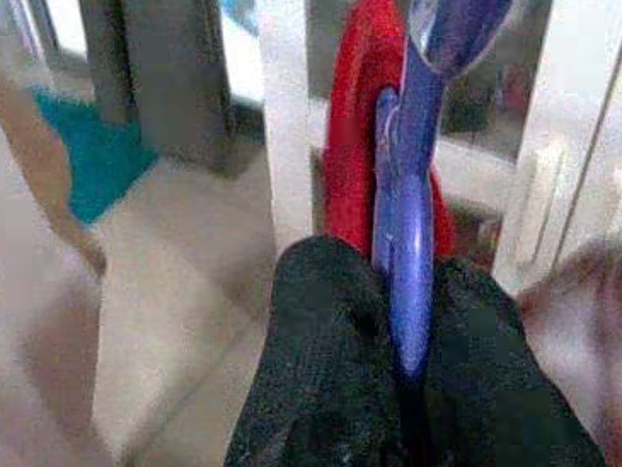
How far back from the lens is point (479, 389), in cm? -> 6.7 cm from the camera.
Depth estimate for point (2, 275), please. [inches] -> I'd say 12.6 in.
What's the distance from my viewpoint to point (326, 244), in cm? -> Roughly 8.7 cm from the viewpoint.
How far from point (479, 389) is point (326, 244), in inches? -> The distance is about 1.1 in.
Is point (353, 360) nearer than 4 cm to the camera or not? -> nope
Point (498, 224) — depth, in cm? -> Maybe 76.2 cm.
